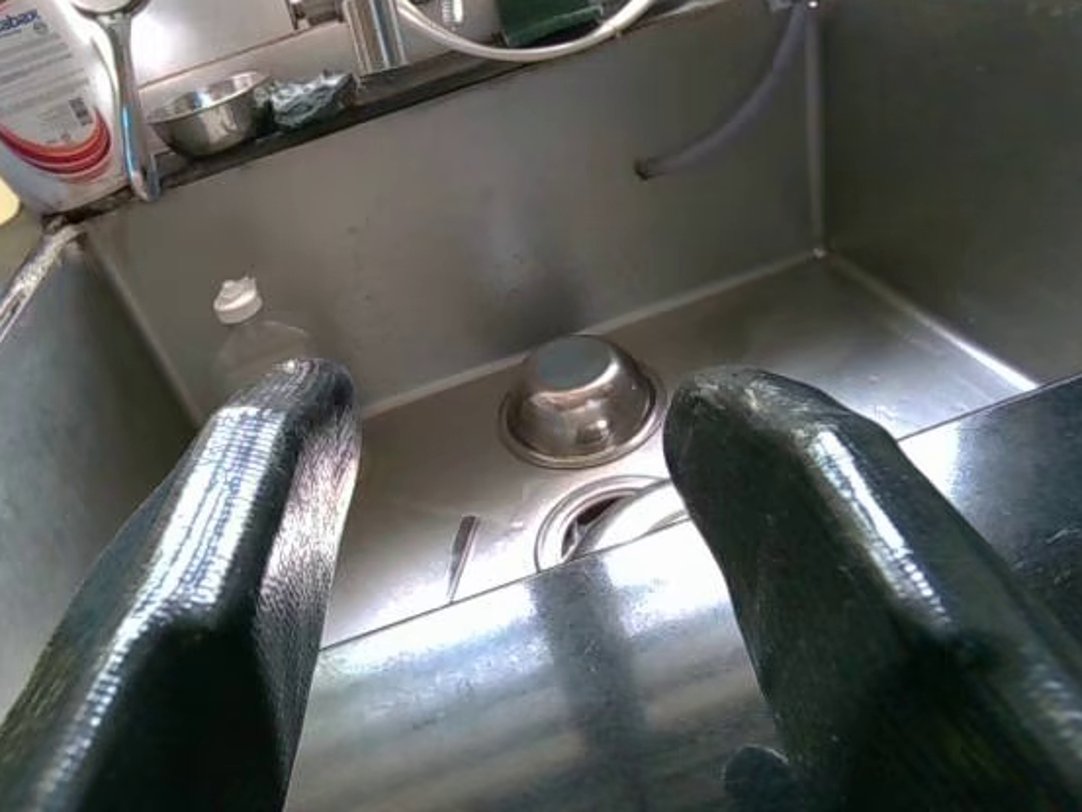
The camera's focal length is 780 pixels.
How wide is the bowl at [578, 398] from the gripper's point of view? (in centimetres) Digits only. 10.9
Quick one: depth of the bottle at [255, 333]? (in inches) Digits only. 19.8
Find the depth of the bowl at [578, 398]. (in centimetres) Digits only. 53.4
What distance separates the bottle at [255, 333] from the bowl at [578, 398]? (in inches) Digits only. 8.6
